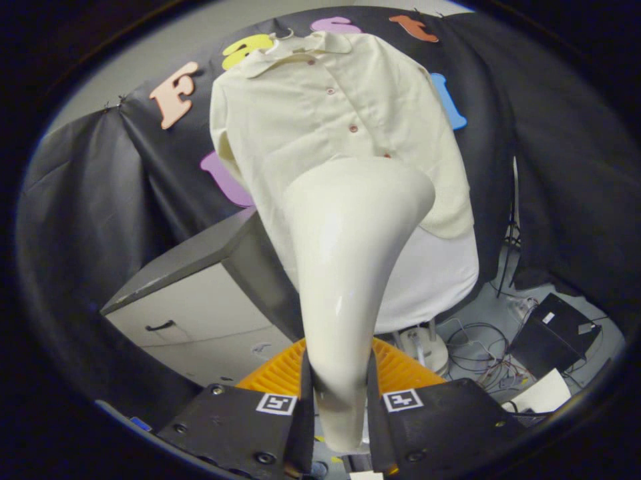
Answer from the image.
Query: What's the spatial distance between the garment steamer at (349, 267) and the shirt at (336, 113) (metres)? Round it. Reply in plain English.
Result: Close to 0.34 m.
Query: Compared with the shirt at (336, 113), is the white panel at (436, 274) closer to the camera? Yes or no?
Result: No
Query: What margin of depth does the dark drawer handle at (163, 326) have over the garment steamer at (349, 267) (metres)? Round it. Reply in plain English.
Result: 0.23 m, approximately.
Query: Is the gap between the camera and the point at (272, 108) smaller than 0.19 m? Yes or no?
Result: No
